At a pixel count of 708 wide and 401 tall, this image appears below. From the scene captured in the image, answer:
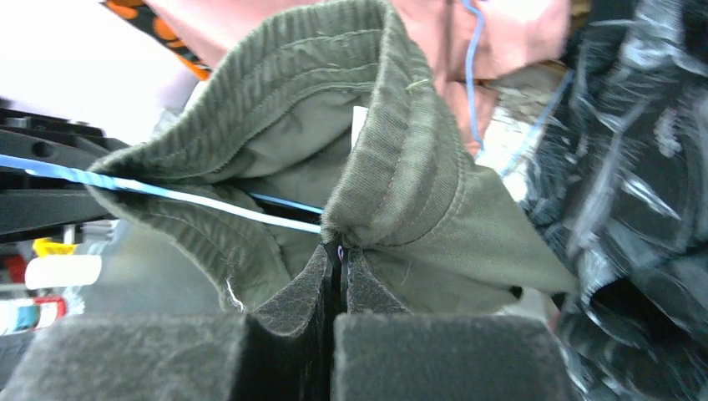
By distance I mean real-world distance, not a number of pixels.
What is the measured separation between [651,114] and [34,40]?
0.756 meters

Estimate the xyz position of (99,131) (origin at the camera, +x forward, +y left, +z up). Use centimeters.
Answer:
(23.7, 17.0, 4.7)

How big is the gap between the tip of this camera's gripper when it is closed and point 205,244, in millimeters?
71

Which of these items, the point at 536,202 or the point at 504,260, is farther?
the point at 536,202

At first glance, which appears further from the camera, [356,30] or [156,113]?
[156,113]

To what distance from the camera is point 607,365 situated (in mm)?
211

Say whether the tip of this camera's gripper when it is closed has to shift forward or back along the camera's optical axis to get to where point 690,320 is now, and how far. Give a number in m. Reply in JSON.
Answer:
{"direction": "back", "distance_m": 0.040}

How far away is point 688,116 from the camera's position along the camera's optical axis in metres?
0.135

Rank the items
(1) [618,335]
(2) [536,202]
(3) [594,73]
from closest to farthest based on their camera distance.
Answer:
(1) [618,335] < (3) [594,73] < (2) [536,202]

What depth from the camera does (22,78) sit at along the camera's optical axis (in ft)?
1.827

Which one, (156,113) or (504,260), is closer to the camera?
(504,260)

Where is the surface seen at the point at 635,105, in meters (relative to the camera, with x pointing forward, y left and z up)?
(0.218, -0.170, 0.059)

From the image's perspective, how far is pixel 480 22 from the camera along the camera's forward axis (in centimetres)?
37.1

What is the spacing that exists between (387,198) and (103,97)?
0.727 metres

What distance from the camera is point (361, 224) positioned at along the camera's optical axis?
0.135m

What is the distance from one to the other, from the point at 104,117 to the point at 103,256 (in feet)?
0.988

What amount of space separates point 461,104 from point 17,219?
17.16 inches

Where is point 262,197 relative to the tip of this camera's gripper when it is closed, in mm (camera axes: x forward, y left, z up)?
(58, 48, 22)

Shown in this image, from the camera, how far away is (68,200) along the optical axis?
188 mm

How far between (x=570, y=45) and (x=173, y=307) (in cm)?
72.6

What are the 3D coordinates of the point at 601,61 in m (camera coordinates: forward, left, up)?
(0.339, -0.232, 0.134)

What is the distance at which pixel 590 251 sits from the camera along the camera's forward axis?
0.166 meters

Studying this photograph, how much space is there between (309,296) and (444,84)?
0.412m

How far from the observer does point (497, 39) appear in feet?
1.203

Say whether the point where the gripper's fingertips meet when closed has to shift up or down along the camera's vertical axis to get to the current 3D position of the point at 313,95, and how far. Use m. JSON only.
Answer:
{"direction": "up", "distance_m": 0.073}

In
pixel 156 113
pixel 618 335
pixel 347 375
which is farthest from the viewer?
pixel 156 113

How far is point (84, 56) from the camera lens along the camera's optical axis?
59.2cm
